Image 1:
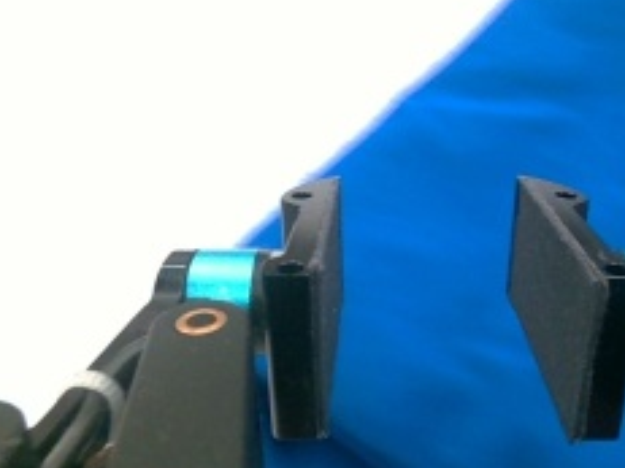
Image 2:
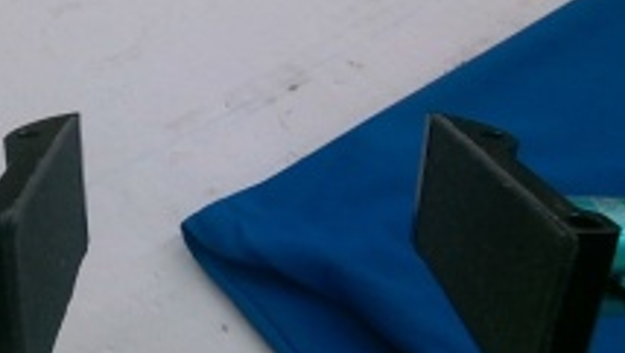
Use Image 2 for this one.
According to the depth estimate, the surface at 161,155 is 23.8 cm from the camera.
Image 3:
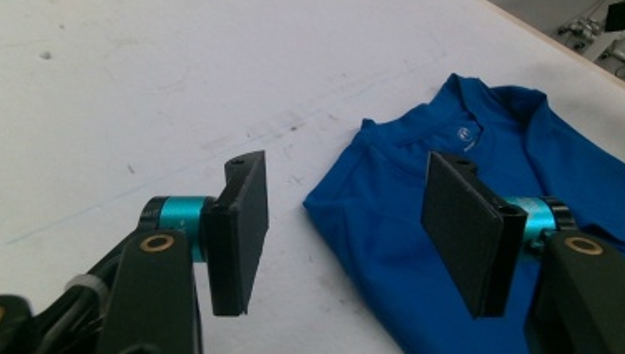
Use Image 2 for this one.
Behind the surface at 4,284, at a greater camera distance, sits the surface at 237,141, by 17.7 cm.
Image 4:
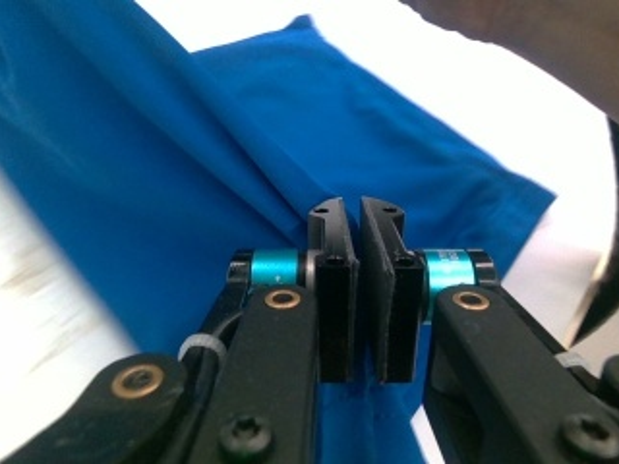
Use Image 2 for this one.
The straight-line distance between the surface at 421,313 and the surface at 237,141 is 9.5 cm.
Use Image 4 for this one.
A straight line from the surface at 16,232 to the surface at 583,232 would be 29.7 cm long.
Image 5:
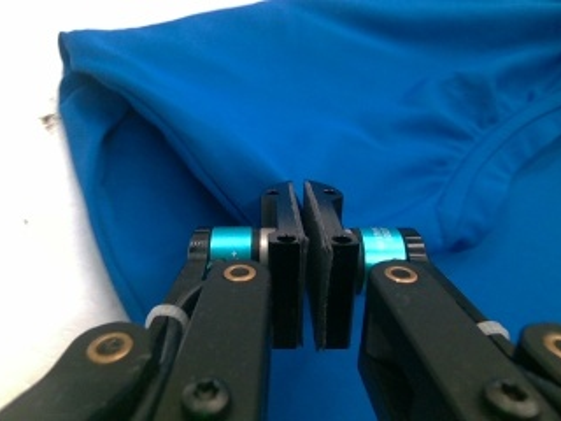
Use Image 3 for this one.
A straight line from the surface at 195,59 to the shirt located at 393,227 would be 17.2 cm long.
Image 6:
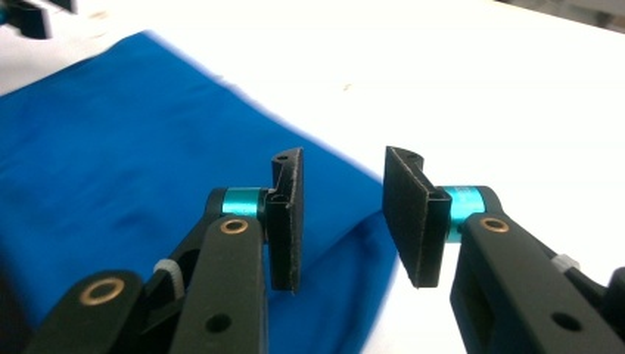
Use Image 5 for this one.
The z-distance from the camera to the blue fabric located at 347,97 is 17.7 cm.
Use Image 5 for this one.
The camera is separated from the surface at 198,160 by 12.4 cm.
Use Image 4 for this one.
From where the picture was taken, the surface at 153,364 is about 6.2 cm away.
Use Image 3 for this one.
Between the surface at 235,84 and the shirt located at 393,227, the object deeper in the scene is the surface at 235,84.
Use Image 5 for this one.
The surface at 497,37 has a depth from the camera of 20.8 cm.
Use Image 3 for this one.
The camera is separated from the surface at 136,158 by 18.1 cm.
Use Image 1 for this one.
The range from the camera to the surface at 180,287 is 8.5 cm.
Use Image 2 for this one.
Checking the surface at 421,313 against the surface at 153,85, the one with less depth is the surface at 421,313.
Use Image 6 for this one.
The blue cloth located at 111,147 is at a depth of 22.3 cm.
